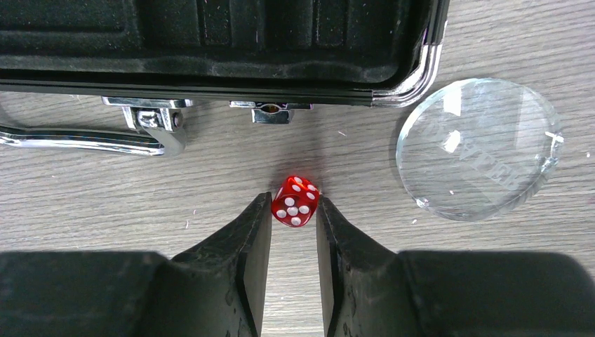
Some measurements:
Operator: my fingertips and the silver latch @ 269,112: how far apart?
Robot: 0.060 m
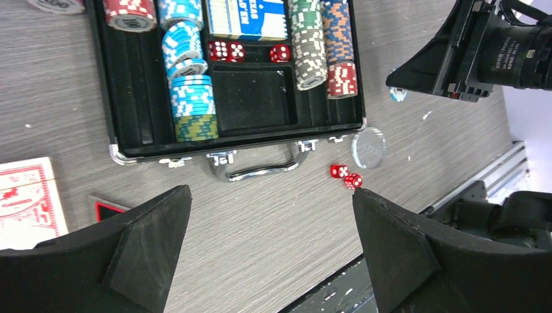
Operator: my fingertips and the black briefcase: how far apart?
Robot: 0.199 m
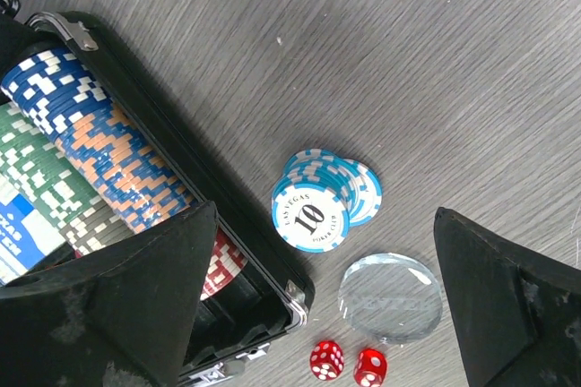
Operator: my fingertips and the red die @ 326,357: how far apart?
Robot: 0.151 m
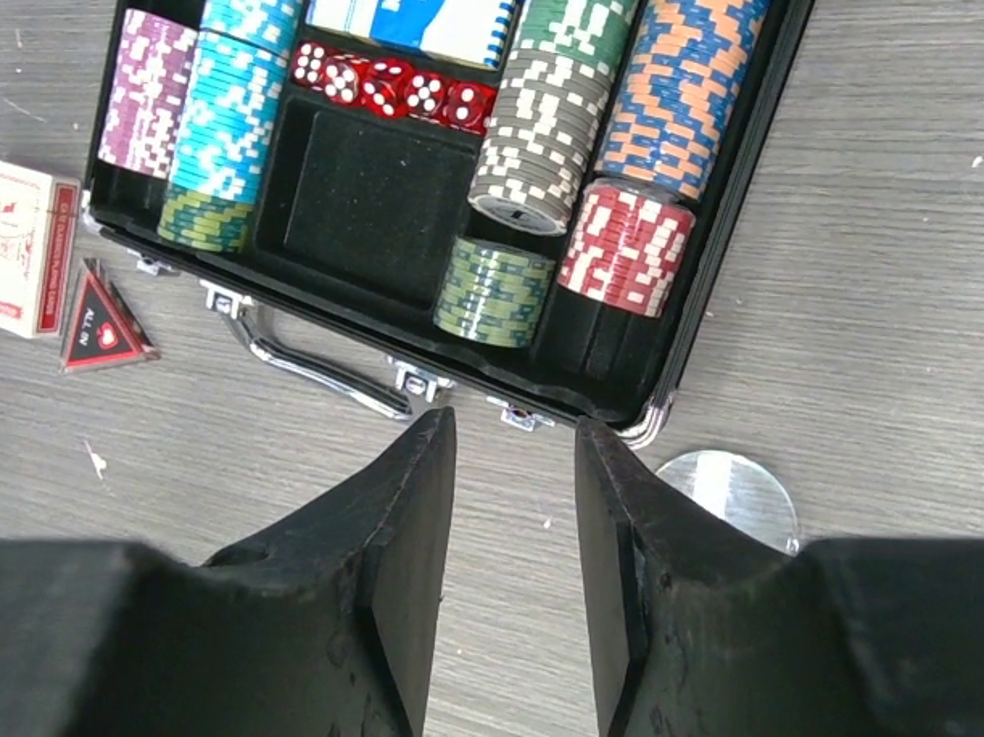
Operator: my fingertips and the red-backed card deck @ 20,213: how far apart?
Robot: 0.368 m
